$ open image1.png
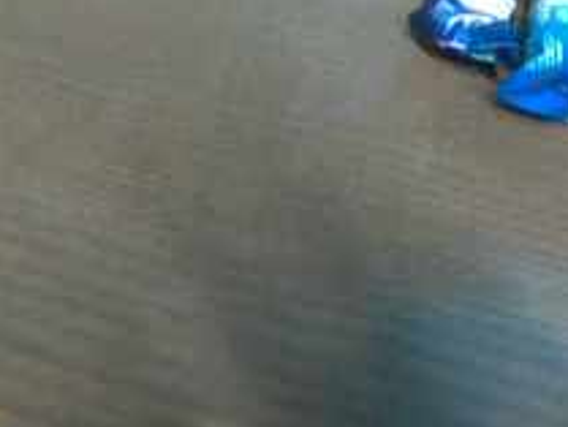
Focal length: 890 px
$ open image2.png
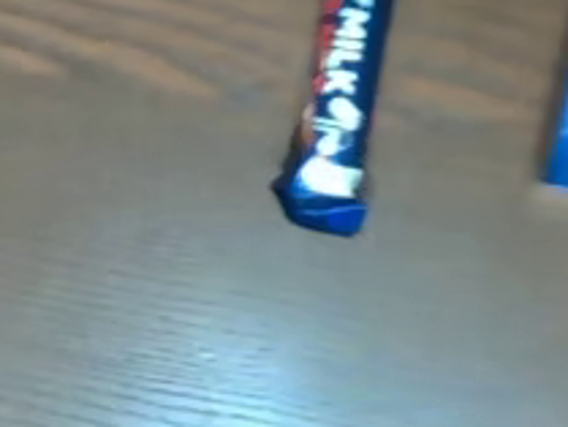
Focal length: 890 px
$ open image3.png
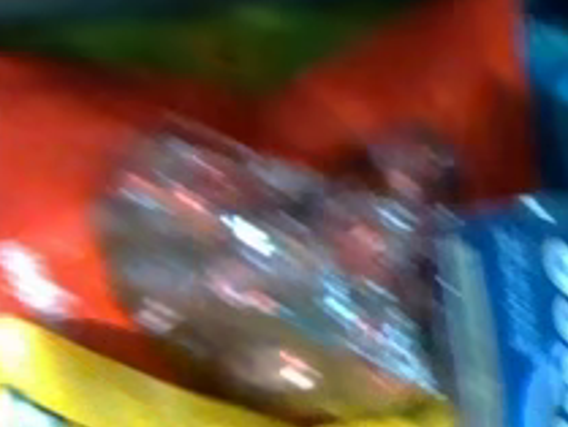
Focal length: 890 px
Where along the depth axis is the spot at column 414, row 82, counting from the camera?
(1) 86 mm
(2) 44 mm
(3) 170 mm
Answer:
(3) 170 mm
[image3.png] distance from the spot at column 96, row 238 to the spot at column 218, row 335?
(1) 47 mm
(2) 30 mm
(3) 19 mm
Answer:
(2) 30 mm
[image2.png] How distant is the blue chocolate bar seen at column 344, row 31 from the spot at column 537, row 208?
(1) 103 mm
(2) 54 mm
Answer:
(1) 103 mm
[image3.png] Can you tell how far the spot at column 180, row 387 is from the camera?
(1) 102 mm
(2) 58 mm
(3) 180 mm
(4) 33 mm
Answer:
(3) 180 mm
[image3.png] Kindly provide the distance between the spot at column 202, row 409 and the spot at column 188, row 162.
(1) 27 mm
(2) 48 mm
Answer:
(2) 48 mm
